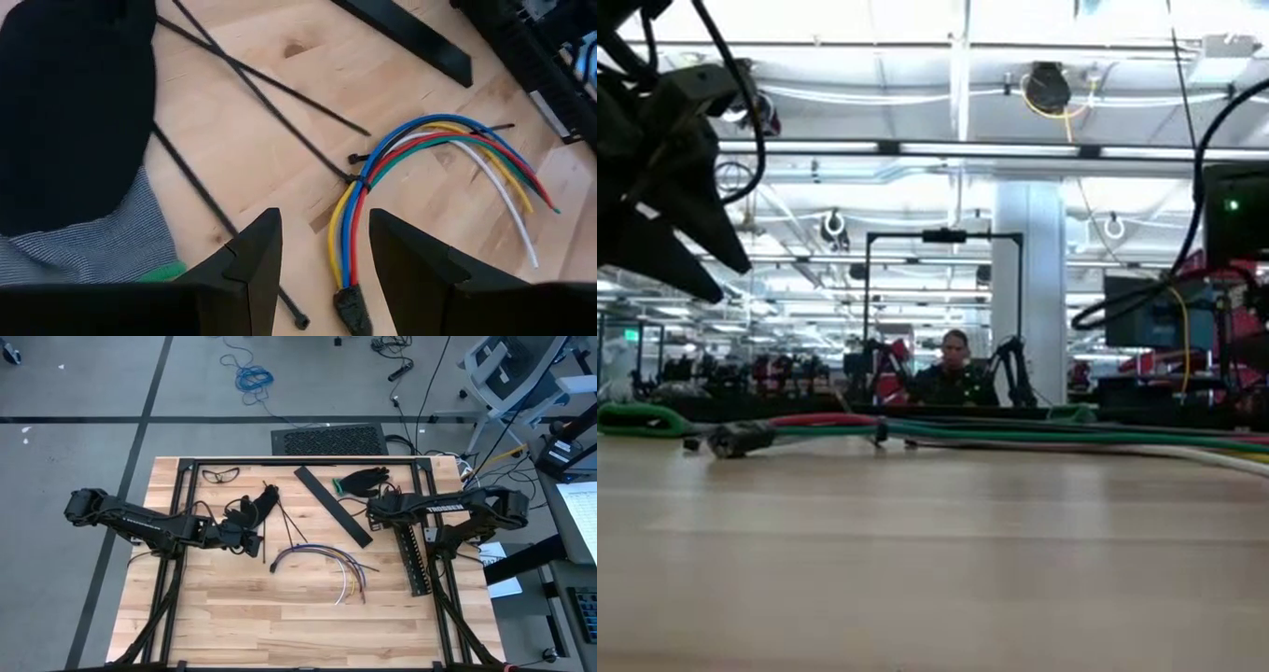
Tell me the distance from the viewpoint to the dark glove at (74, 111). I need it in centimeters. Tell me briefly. Its depth is about 16.2 cm.
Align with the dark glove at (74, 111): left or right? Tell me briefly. From what I can see, left.
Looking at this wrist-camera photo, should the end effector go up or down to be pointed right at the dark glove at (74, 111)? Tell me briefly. Looks like up.
